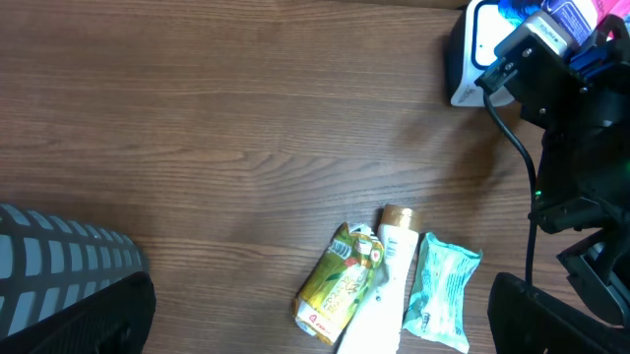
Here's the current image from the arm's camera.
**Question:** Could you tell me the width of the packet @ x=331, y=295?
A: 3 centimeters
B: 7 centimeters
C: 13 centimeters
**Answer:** B: 7 centimeters

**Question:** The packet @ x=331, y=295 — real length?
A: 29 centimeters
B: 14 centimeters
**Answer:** B: 14 centimeters

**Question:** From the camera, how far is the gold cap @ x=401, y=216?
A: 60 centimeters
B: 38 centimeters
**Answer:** B: 38 centimeters

